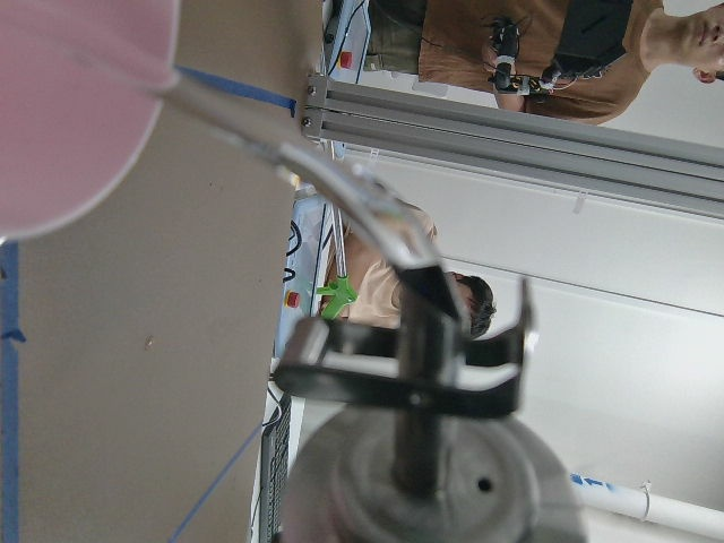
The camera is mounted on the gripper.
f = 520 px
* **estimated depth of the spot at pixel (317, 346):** 0.189 meters
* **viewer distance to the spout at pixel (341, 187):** 0.203 meters
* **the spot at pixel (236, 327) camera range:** 0.520 meters
